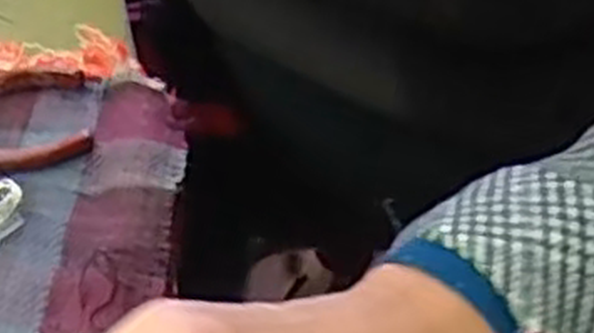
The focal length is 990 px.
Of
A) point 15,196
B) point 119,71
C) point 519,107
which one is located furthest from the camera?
point 519,107

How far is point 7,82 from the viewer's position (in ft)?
1.39

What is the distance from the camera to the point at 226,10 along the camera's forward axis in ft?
2.08

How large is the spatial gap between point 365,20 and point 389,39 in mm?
17

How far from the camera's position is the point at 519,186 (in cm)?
33.2

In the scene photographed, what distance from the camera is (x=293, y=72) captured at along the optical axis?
0.63 m

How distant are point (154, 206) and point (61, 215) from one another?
0.04 meters

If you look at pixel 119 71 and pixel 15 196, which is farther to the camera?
pixel 119 71

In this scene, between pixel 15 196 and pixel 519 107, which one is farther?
pixel 519 107

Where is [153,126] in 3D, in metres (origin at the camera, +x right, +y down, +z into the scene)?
(-0.061, -0.017, 0.416)

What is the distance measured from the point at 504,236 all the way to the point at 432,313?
0.114 ft

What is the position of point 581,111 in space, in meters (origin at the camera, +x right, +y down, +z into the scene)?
(0.160, -0.032, 0.580)

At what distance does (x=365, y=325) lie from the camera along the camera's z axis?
286 mm

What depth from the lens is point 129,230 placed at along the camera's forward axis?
0.38 meters

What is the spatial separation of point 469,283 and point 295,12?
329 millimetres

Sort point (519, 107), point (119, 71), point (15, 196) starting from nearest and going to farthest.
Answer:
point (15, 196) < point (119, 71) < point (519, 107)

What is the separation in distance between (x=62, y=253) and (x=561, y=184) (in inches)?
7.04

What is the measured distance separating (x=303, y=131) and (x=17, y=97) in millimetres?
248

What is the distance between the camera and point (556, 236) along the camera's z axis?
308 millimetres

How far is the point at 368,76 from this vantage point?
59.9cm

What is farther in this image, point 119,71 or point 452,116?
point 452,116

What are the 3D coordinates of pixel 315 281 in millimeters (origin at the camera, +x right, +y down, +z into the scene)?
(19, 122, 1070)

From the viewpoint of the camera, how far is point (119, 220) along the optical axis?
1.246 feet
